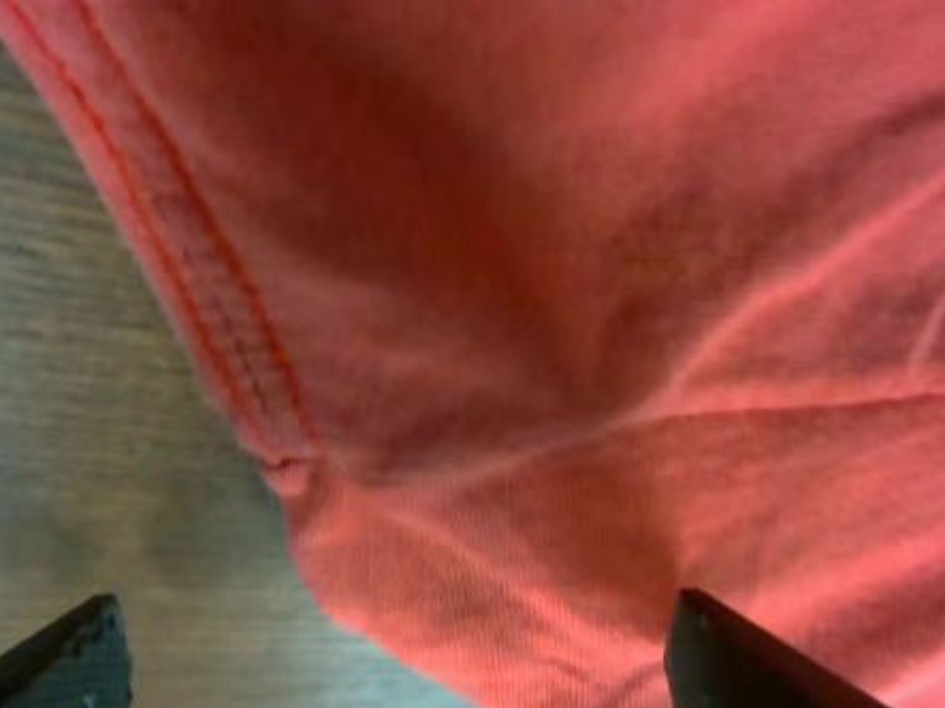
what's the in-plane offset to the fabric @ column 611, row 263 from the tool tip's line
(in inches) Format: JSON Count left and up as positive.
=> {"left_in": -1.0, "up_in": 1.9}
How far must I push the gripper forward so the fingertips line up with the fabric, in inches? Format: JSON
=> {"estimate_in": 0.4}
